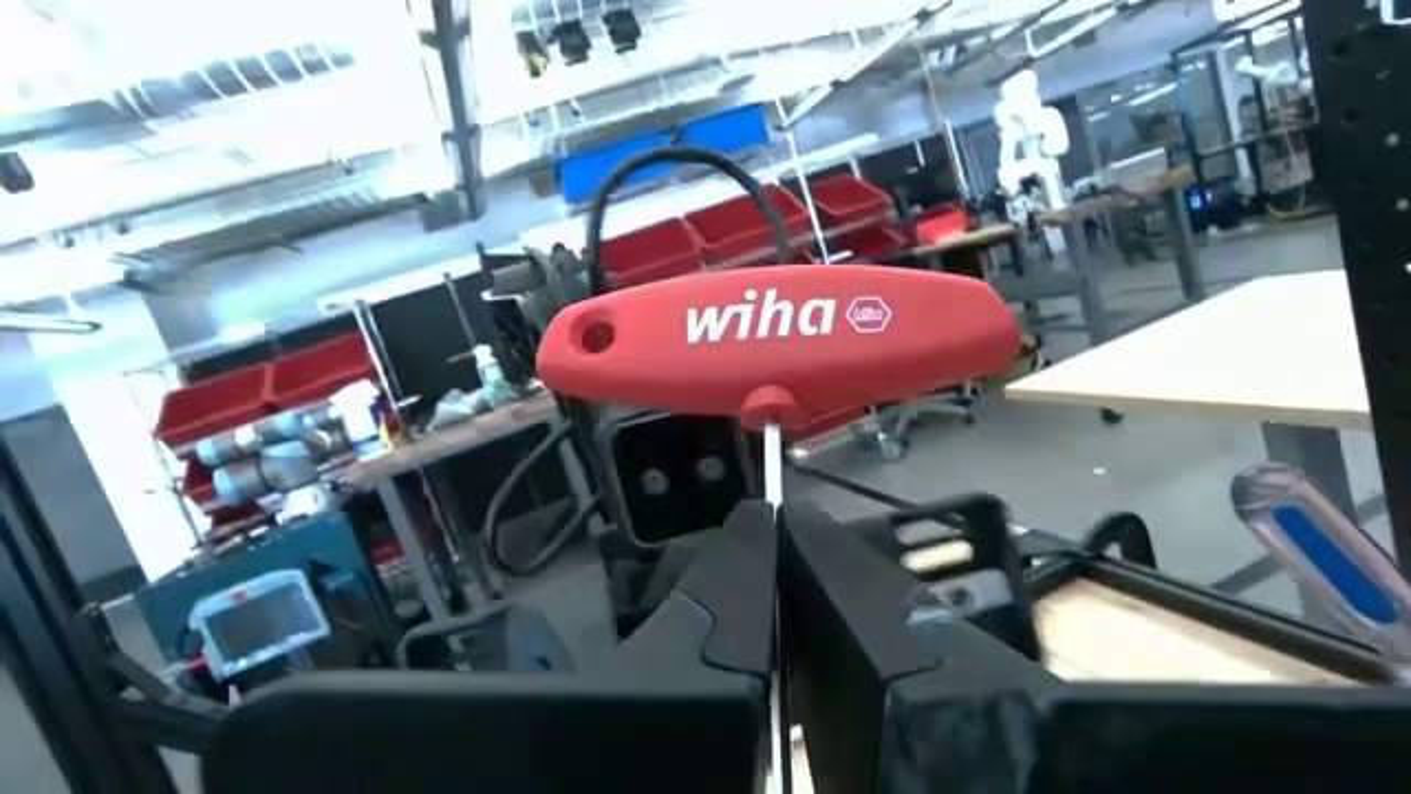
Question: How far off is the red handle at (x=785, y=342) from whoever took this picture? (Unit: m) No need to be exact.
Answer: I'd estimate 0.11 m.

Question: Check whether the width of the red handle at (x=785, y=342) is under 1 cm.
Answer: No.

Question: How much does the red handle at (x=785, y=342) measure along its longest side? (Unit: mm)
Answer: Around 76 mm long.

